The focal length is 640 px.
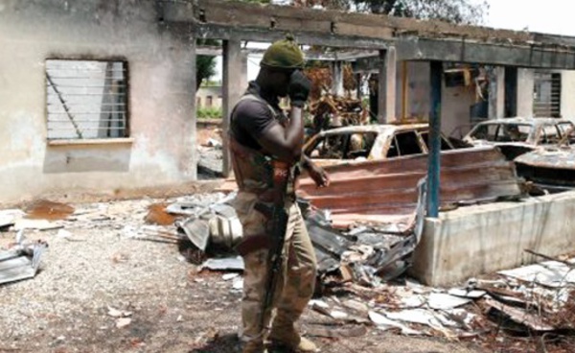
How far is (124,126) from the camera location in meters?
10.7

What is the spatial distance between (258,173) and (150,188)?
24.2 ft

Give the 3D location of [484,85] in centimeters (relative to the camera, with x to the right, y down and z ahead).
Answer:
(555, -255, 1805)

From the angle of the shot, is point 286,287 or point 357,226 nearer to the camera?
point 286,287

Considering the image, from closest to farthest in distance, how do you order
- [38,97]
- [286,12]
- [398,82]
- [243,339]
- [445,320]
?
[243,339], [445,320], [38,97], [286,12], [398,82]

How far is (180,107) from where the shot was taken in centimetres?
1101

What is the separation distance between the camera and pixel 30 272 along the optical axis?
19.5 ft

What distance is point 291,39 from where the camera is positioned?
3.88 meters

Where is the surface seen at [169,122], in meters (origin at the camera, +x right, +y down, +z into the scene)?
(-2.02, -0.92, 10.93)

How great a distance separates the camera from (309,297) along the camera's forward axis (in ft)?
13.0

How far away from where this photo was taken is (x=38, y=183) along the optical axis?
9.88m

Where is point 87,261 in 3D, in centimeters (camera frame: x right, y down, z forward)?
(-205, 87, 658)

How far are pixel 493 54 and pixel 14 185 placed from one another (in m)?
7.22

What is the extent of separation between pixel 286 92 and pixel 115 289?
2.90 m

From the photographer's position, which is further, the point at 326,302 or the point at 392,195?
the point at 392,195

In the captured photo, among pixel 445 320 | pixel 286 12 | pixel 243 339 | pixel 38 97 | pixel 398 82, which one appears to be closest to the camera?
pixel 243 339

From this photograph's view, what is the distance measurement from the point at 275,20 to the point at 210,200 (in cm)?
436

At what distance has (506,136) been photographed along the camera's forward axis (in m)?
12.1

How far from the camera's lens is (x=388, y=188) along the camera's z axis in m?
8.16

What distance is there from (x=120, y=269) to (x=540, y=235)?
14.1 ft

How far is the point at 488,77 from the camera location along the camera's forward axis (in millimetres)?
17359

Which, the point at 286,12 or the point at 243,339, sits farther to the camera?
the point at 286,12

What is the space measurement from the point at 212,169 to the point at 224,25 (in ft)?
11.3
